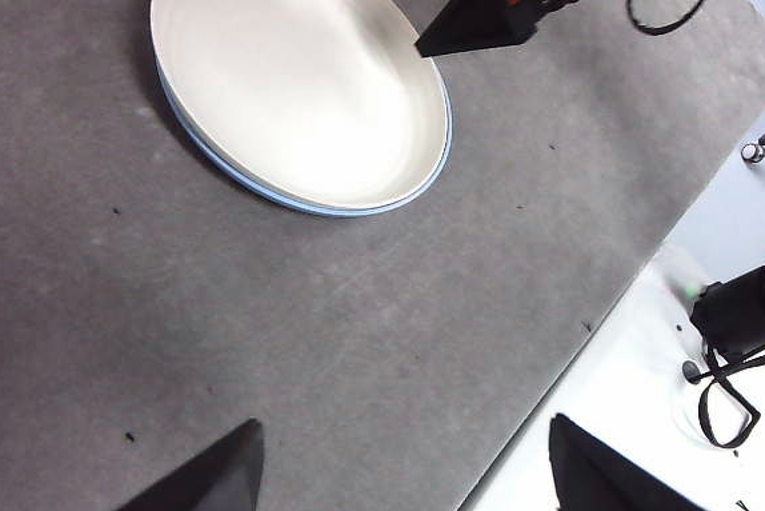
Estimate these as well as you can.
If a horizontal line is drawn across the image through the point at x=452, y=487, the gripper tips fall above it.
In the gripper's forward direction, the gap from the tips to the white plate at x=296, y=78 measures 339 mm.
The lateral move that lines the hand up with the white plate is 78 mm left.
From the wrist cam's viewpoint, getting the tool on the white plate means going up.
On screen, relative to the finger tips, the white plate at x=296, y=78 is higher.
